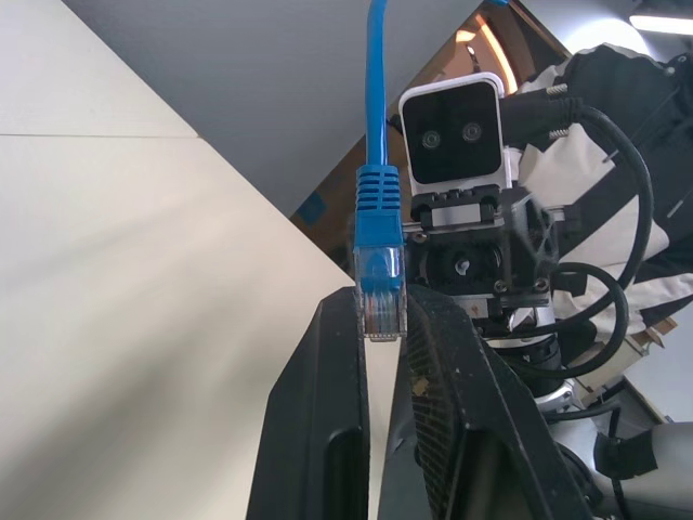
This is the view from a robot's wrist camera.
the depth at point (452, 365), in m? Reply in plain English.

In this image, the depth of point (452, 365) is roughly 0.068 meters.

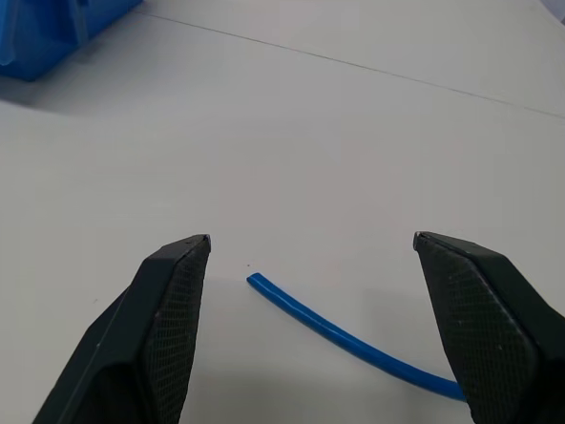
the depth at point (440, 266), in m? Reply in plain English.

In this image, the depth of point (440, 266) is roughly 0.089 meters.

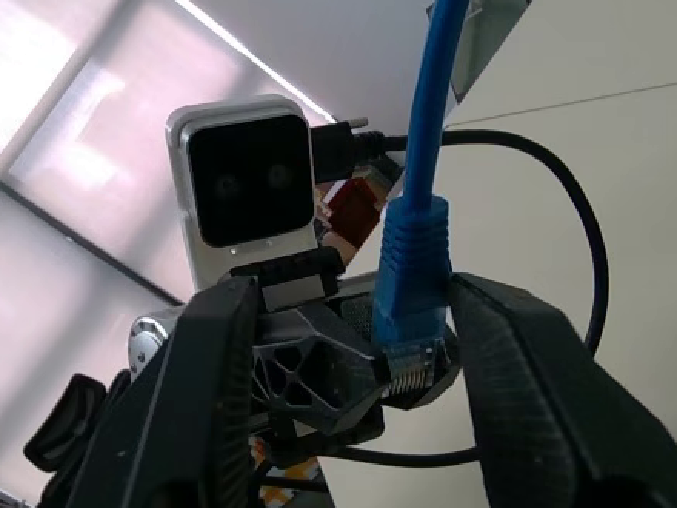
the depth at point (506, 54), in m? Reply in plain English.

In this image, the depth of point (506, 54) is roughly 0.752 meters.

